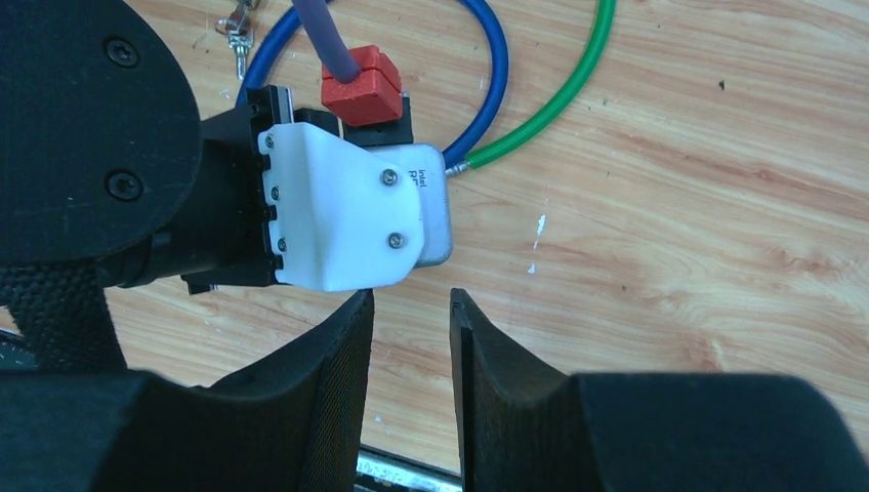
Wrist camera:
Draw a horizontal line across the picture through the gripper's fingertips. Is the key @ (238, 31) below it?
No.
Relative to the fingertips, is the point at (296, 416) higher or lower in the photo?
In the photo, the point at (296, 416) appears lower than the fingertips.
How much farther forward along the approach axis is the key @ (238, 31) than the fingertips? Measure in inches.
Close to 10.0 in.
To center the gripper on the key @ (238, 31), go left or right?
Hmm, left.
